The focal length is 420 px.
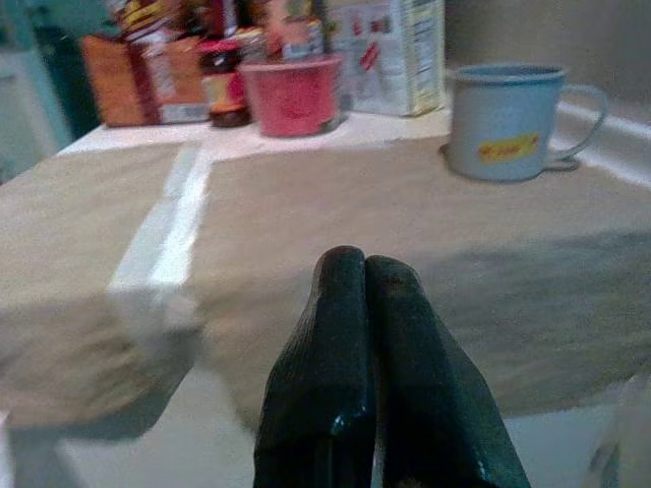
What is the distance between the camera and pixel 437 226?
279 mm

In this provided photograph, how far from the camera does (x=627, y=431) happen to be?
401 mm

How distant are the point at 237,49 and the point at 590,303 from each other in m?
0.500

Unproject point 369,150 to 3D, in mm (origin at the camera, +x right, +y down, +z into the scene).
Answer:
(42, -96, 435)

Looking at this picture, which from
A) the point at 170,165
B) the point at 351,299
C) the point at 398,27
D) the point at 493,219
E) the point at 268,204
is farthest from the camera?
the point at 398,27

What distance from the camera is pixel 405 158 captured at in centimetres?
40.6

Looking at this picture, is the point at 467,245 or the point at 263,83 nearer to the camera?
the point at 467,245

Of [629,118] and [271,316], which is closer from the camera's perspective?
[271,316]

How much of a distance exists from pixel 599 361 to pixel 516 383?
2.79 inches

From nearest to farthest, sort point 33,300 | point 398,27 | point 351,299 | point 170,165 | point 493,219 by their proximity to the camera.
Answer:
point 351,299 < point 33,300 < point 493,219 < point 170,165 < point 398,27

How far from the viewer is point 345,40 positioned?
1.822 feet

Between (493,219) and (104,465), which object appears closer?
(493,219)

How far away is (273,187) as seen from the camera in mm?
361

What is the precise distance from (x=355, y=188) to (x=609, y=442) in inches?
14.24

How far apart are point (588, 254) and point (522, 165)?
92 millimetres

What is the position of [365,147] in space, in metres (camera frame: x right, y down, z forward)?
(0.039, -0.102, 0.447)

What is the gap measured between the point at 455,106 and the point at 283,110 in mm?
218

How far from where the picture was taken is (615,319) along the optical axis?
0.308 metres

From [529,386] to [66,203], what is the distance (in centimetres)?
42.4

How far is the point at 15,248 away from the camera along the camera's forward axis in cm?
28.8

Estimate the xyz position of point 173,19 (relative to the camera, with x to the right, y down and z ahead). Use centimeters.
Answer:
(-21.2, -30.2, 55.7)

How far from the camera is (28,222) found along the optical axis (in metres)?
0.328

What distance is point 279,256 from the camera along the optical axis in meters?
0.257
